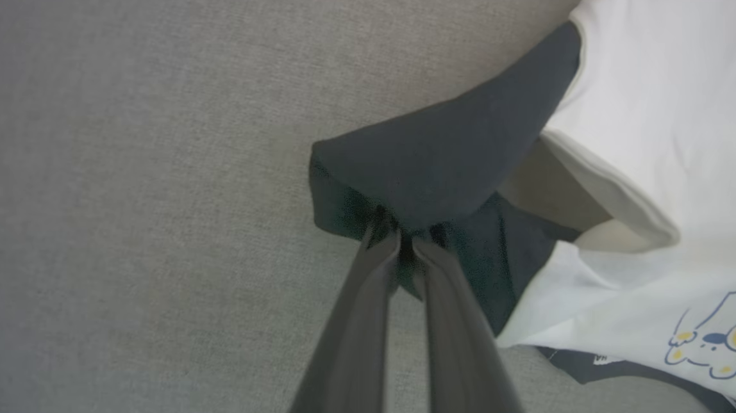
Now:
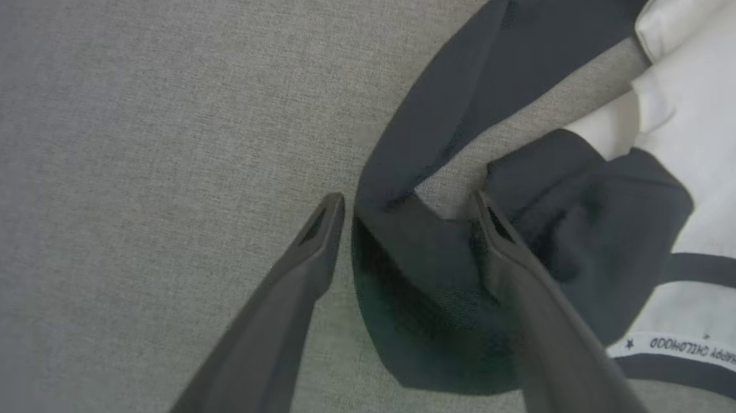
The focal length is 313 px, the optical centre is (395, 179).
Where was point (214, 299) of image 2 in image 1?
[255, 326]
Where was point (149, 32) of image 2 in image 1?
[182, 72]
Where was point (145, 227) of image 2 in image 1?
[188, 262]
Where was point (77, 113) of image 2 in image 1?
[112, 150]
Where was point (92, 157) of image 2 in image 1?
[131, 194]
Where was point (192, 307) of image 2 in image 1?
[235, 332]
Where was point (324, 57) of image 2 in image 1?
[355, 111]
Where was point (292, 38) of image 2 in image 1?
[325, 91]
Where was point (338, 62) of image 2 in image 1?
[368, 117]
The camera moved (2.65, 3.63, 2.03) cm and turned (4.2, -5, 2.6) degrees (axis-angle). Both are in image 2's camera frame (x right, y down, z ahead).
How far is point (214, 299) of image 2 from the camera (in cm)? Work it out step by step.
Match in image 1: (255, 326)
Lens distortion: small
Corrected for the turn = (255, 326) rotated by (-4.2, 5, -2.6) degrees = (289, 355)
Parallax in x = 289 - 214 = 75 px
Pixels from centre = 289 - 395 = -106 px
Depth = (focal length · move right - pixels from centre · move ahead) / parallax = (313 · 2.65 - (-106) · 2.03) / 75 = (829.45 - (-215.18)) / 75 = 1044.63 / 75 = 13.9 cm
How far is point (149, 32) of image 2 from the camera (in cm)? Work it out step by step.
Match in image 1: (182, 72)
Lens distortion: too large to triangulate
Estimated depth ≈ 15.6 cm
